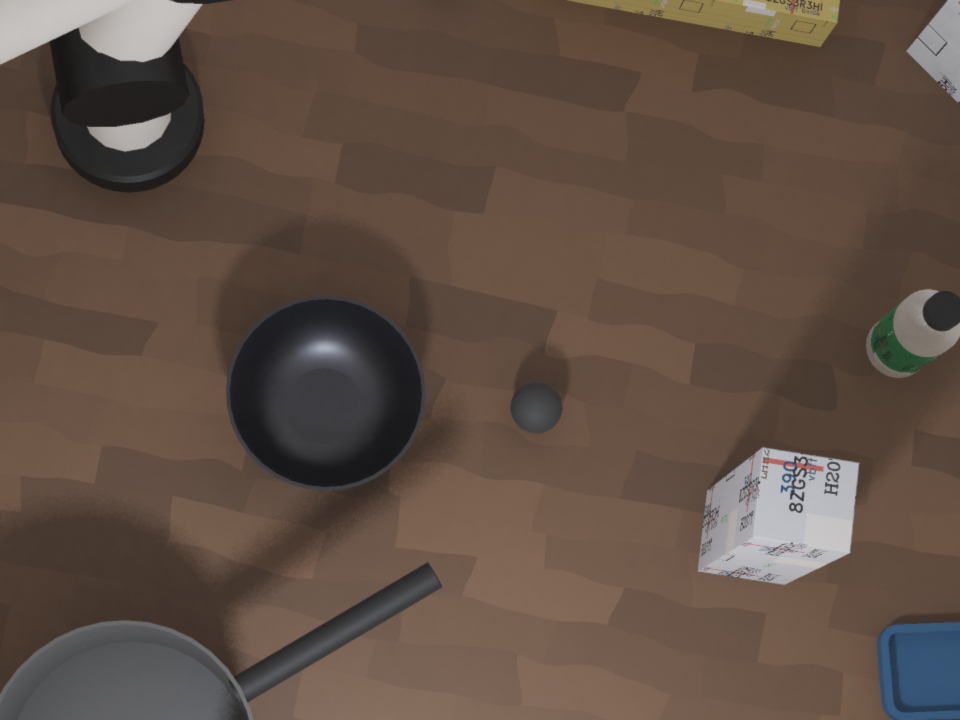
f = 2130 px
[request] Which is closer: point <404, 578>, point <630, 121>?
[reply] point <404, 578>
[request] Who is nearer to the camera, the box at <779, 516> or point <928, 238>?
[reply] box at <779, 516>
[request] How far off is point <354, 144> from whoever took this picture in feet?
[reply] 5.9
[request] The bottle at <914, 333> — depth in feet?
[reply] 5.6
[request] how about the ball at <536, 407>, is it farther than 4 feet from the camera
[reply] yes
